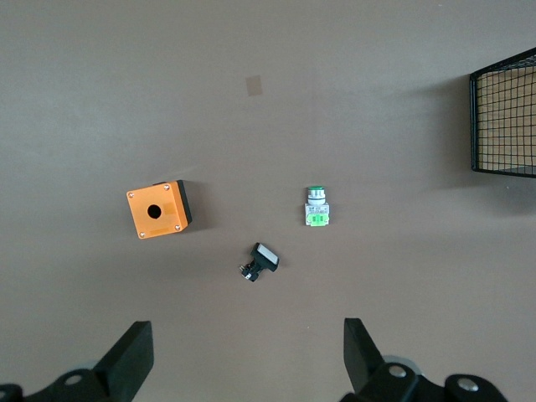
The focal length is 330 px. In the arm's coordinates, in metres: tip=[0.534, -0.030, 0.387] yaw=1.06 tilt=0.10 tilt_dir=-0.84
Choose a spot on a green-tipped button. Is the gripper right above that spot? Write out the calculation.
Green-tipped button: at (316, 208)
Spot straight below the gripper: (272, 198)
Offset right in the image ≈ 0.073 m
Offset up in the image ≈ -0.011 m
Image right, in the arm's axes = (cos(yaw), sin(yaw)) = (cos(1.06), sin(1.06)) = (0.489, 0.872)
Image up, in the arm's axes = (-sin(yaw), cos(yaw)) = (-0.872, 0.489)
Move = offset right × image right + offset up × image up = 0.073 × (0.489, 0.872) + (-0.011) × (-0.872, 0.489) = (0.045, 0.058) m
Goal = tip + move = (0.534, -0.030) + (0.045, 0.058) = (0.579, 0.028) m
Distance to move = √(0.045² + 0.058²) = 0.073 m
Lined up (within 0.02 m)? 0.073 ≥ 0.02, so no
